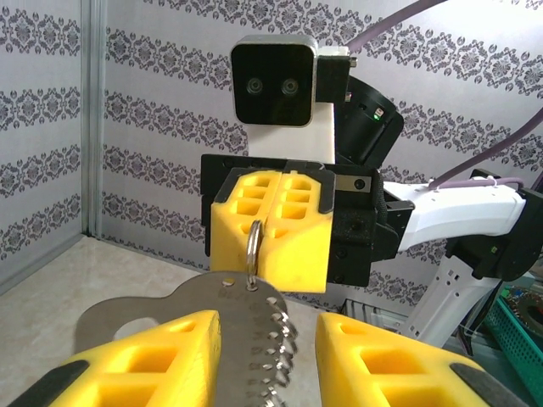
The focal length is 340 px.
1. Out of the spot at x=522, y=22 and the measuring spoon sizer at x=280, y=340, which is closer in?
The measuring spoon sizer at x=280, y=340.
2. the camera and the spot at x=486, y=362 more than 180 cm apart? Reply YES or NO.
NO.
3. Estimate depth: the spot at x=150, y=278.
78.9 cm.
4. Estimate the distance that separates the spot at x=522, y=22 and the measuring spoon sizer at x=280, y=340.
76.3 cm.
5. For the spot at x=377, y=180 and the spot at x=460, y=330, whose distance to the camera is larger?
The spot at x=460, y=330.
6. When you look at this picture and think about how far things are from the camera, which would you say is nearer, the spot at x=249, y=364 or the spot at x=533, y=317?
The spot at x=249, y=364.
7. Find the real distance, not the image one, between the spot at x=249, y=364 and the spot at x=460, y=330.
90.1 cm.
